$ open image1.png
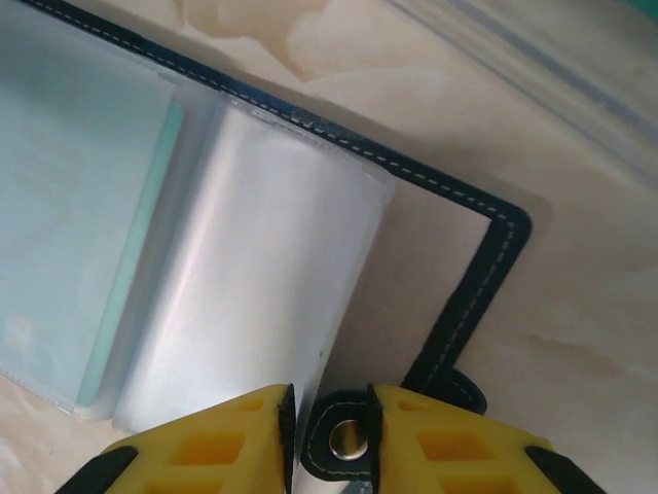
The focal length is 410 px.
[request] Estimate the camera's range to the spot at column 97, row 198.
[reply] approximately 3.9 inches
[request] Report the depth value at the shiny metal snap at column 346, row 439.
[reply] approximately 3.9 inches
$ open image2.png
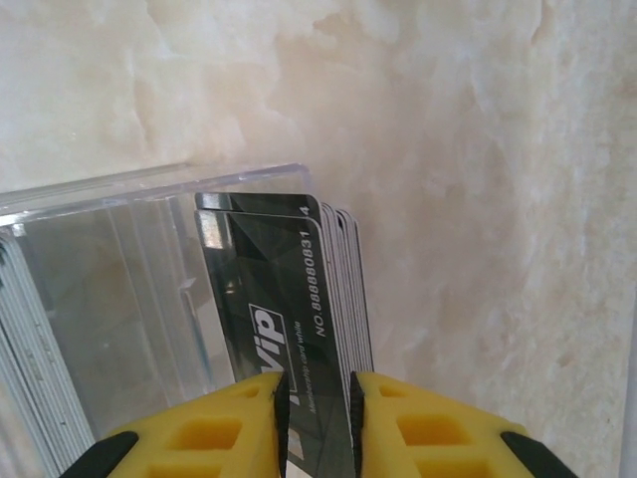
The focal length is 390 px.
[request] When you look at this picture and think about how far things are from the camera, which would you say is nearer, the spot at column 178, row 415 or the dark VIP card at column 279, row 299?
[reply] the spot at column 178, row 415
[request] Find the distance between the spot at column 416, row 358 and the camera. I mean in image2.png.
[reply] approximately 8.5 inches
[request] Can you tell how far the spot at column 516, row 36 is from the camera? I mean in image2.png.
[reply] approximately 7.9 inches
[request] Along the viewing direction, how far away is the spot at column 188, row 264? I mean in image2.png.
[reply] approximately 6.1 inches
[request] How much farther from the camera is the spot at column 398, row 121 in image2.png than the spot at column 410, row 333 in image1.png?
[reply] 3.2 inches
